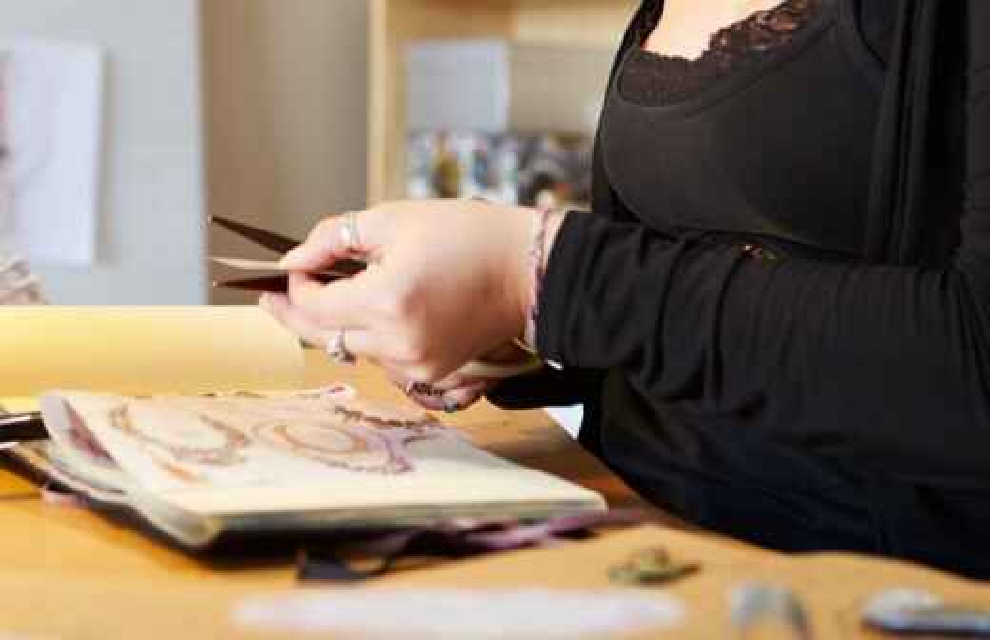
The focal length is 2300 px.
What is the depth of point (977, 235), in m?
0.942
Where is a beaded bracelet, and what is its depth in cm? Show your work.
Position in the image: (537, 273)
Opposite edges: (530, 351), (545, 206)
Apparent size = √((545 - 530)² + (351 - 206)²) = 146 px
Actual size ≈ 6.1 cm
Distance = focal length × actual size / apparent size = 2300 × 6.1 / 146 = 96.1 cm
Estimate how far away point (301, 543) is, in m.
0.869
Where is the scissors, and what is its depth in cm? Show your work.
Position in the image: (328, 277)
Opposite edges: (210, 220), (530, 372)
Apparent size = √((530 - 210)² + (372 - 220)²) = 354 px
Actual size ≈ 16.0 cm
Distance = focal length × actual size / apparent size = 2300 × 16.0 / 354 = 104.0 cm
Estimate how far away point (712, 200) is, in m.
1.105
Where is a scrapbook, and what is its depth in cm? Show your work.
Position in the image: (280, 467)
Opposite edges: (29, 450), (600, 501)
Apparent size = √((600 - 29)² + (501 - 450)²) = 573 px
Actual size ≈ 23.5 cm
Distance = focal length × actual size / apparent size = 2300 × 23.5 / 573 = 94.3 cm
